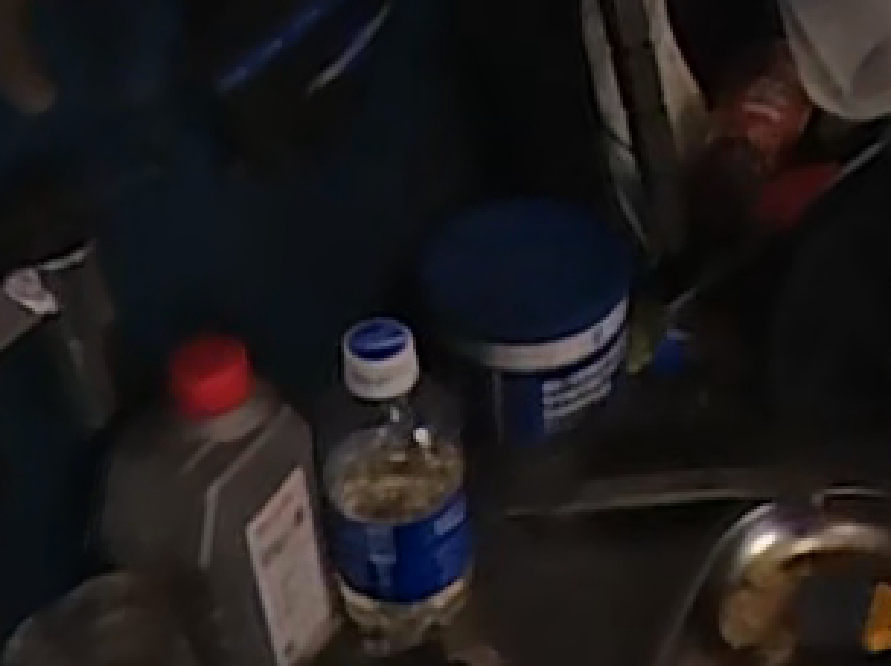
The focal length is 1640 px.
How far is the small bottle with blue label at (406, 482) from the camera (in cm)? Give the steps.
Endpoints: (379, 317), (408, 642)
Real span ~ 14.0 cm
Span in pixels = sqrt((408 - 379)**2 + (642 - 317)**2) = 326 px
Depth = focal length * real span / span in pixels = 1640 * 14.0 / 326 = 70.4 cm
